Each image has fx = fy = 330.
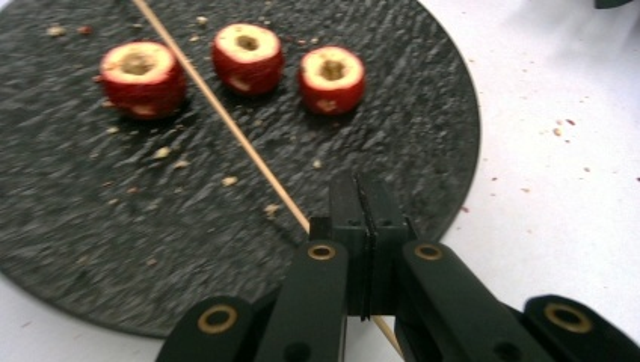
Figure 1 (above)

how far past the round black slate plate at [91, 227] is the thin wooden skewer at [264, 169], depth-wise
It's 2.4 centimetres farther away.
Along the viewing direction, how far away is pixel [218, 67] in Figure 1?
13.6 centimetres or so.
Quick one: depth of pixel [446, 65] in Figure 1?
Approximately 15.6 centimetres.
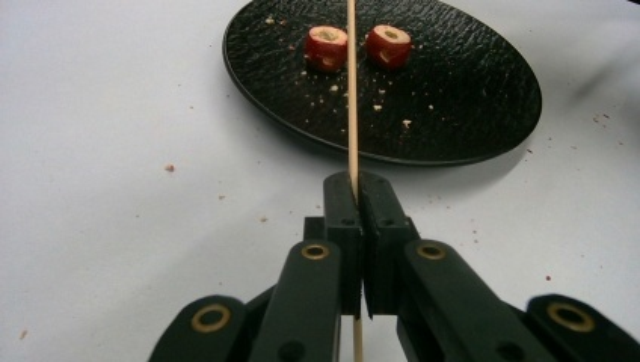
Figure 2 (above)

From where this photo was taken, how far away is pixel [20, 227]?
It's roughly 13.7 centimetres from the lens.
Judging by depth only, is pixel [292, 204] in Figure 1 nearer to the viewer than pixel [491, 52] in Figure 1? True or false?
true
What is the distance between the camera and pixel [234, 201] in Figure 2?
Pixel [234, 201] in Figure 2 sits about 15.7 centimetres away.
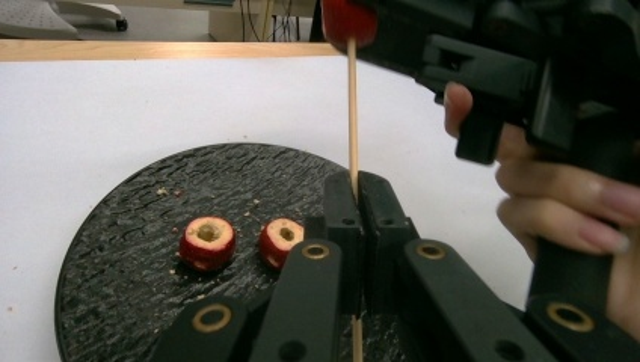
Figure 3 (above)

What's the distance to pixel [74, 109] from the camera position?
27.4 centimetres or so.
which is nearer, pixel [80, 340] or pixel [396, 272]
I'd say pixel [396, 272].
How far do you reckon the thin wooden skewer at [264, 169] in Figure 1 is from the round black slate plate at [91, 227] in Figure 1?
That's roughly 6.2 centimetres.
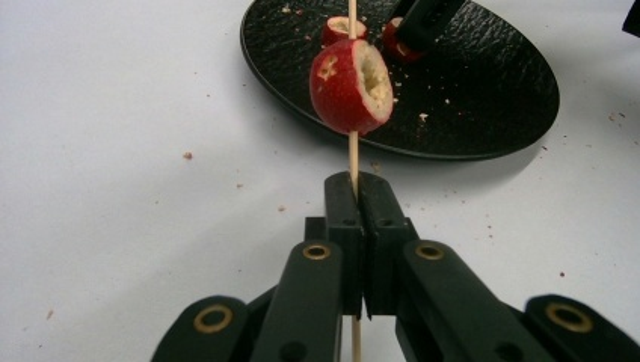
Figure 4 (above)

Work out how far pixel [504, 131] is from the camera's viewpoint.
Pixel [504, 131] sits about 18.1 centimetres away.
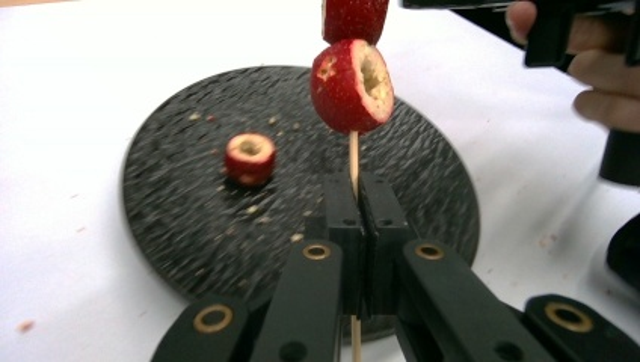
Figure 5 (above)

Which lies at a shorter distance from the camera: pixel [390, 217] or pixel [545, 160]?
It's pixel [390, 217].
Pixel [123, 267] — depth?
Approximately 15.9 centimetres.
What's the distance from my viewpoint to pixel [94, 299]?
I'd estimate 14.8 centimetres.
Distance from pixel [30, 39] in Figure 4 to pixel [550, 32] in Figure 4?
Close to 41.6 centimetres.
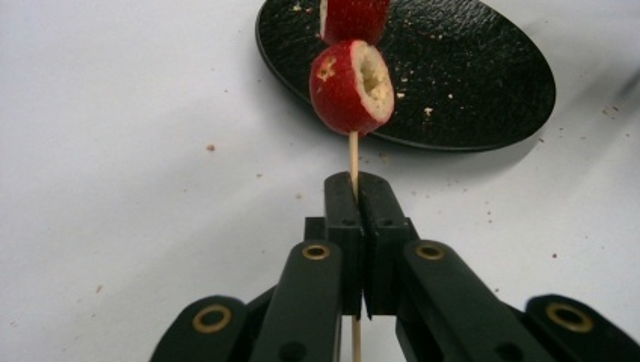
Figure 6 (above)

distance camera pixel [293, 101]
Maybe 20.9 centimetres.
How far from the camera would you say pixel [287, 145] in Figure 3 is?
About 31.5 centimetres.
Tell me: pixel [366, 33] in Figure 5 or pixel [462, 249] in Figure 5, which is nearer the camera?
That would be pixel [366, 33] in Figure 5.
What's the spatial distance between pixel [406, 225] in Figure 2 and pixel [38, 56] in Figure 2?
The distance is about 25.5 centimetres.
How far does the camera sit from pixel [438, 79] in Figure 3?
14.2 centimetres.
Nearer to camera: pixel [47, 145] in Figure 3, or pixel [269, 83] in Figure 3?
It's pixel [47, 145] in Figure 3.
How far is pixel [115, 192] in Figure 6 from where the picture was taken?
Pixel [115, 192] in Figure 6 sits about 15.6 centimetres away.
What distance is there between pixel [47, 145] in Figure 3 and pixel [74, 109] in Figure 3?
Close to 5.1 centimetres.
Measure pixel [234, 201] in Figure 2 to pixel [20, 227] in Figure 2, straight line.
Just about 8.8 centimetres.
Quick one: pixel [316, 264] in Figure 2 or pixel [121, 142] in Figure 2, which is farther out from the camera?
Pixel [121, 142] in Figure 2 is the farther one.
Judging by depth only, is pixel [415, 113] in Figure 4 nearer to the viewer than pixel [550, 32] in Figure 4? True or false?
true
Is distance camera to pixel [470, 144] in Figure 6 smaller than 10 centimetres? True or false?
false
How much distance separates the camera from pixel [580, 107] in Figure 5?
It's 18.6 centimetres away.
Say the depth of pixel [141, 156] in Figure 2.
Maybe 16.7 centimetres.
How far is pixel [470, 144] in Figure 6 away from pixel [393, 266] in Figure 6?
Around 12.3 centimetres.
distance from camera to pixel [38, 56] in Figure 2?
That's 20.7 centimetres.
